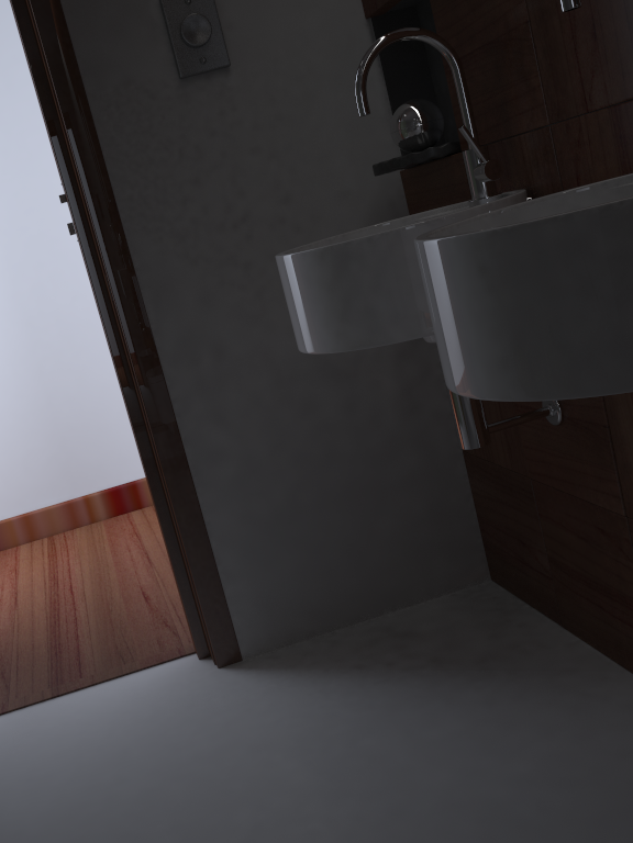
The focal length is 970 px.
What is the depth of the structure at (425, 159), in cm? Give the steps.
Endpoints: (373, 172), (463, 147)
Actual size: about 18.6 cm
Size in pixels = sqrt((463 - 373)^2 + (172 - 147)^2) = 93 px
Depth = focal length * actual size / size in pixels = 970 * 18.6 / 93 = 194.0 cm
